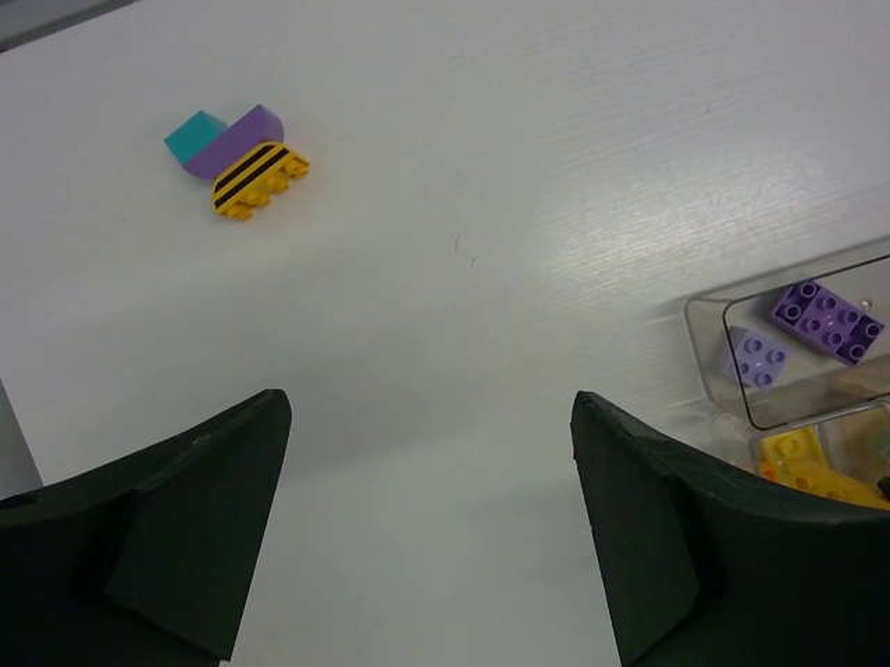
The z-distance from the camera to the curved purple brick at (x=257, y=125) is 32.9 cm.
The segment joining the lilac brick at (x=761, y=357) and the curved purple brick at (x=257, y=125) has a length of 34.4 cm.
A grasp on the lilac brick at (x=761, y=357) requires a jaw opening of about 3.3 cm.
